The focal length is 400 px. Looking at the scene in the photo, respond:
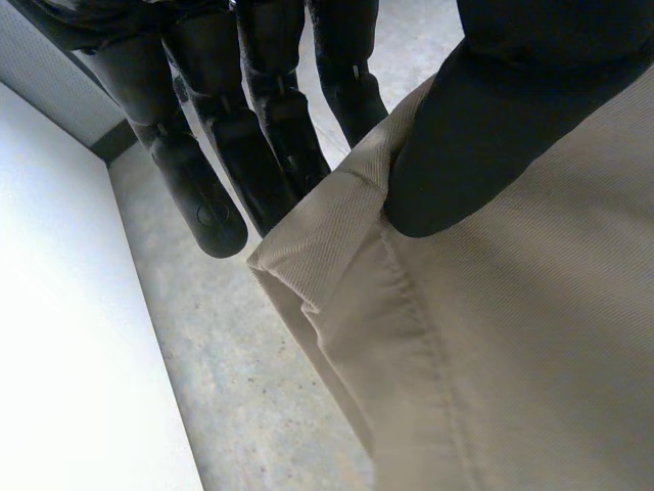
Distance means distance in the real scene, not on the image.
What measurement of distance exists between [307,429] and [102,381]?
1.073 feet

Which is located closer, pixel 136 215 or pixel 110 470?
pixel 110 470

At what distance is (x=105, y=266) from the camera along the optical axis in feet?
2.761

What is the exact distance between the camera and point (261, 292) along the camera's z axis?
0.795 meters

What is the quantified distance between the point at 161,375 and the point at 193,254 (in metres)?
0.277

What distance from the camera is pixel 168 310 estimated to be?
866 mm

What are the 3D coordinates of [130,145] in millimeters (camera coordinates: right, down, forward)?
(-615, -321, 1241)

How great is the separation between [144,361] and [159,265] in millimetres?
266

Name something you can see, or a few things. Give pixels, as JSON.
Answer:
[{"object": "shorts", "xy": [489, 337]}]

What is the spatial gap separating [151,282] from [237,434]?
0.432m

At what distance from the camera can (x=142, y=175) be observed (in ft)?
3.792

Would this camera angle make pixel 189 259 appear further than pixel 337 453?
Yes

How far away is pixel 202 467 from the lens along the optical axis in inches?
26.21

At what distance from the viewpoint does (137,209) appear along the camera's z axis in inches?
42.67

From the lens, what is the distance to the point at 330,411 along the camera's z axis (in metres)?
0.621

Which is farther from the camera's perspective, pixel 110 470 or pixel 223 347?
pixel 223 347

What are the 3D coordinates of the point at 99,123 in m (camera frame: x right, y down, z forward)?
(-0.649, -0.357, 1.131)

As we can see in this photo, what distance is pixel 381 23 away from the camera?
1068 millimetres
